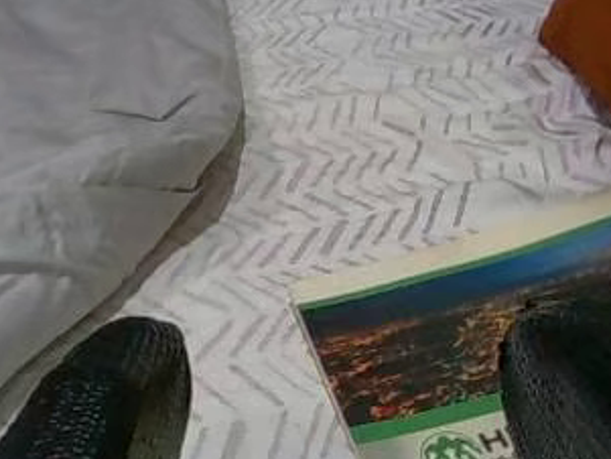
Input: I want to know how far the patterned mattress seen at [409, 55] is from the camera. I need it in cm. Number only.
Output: 66.1
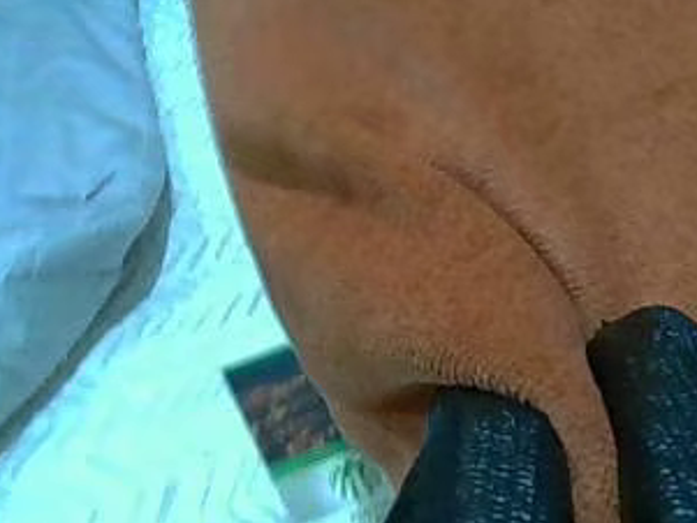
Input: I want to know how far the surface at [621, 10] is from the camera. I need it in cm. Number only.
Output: 12.3
